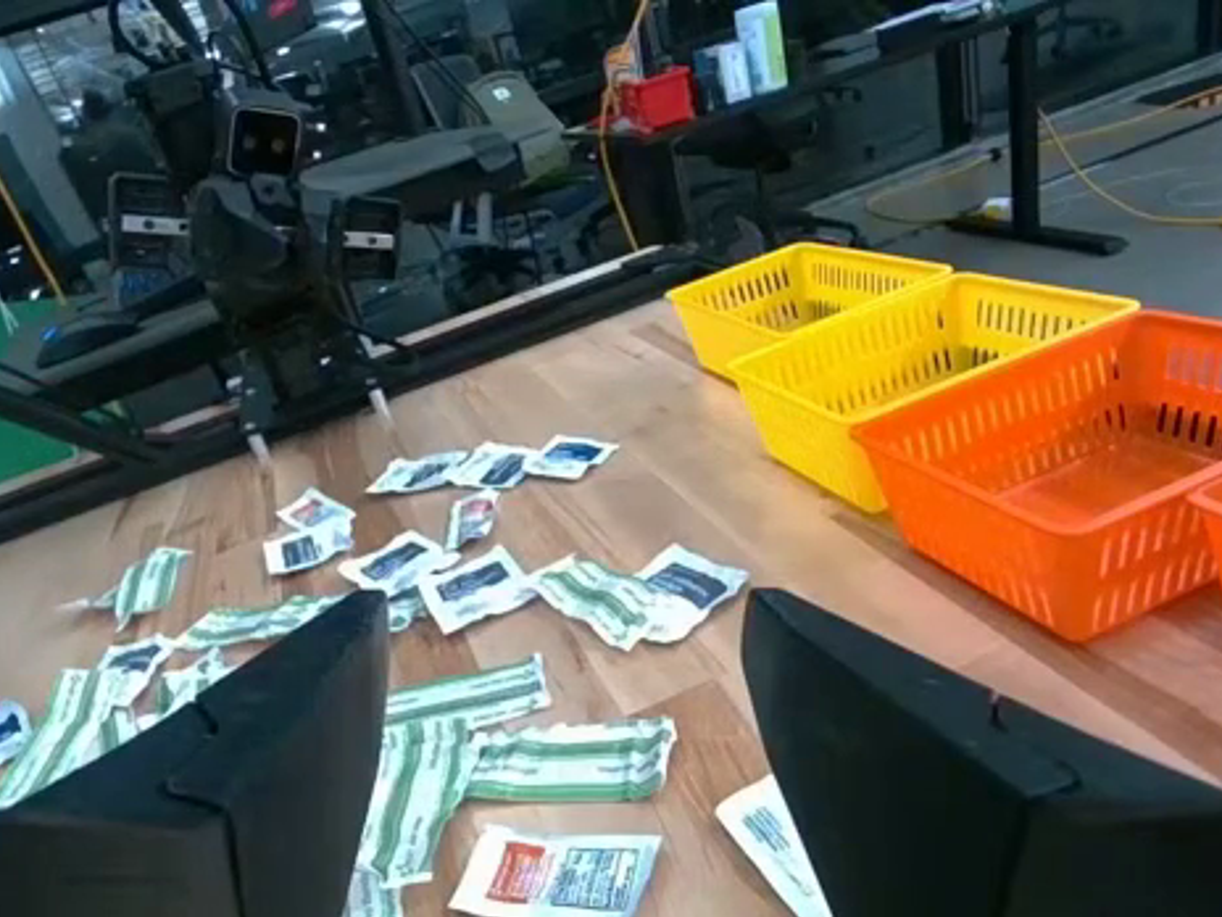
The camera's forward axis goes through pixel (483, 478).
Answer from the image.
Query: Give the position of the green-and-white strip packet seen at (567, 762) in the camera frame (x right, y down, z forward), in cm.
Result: (2.4, 10.6, 31.5)
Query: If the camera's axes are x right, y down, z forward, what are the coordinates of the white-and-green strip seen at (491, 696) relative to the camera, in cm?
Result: (-0.4, 9.3, 35.9)
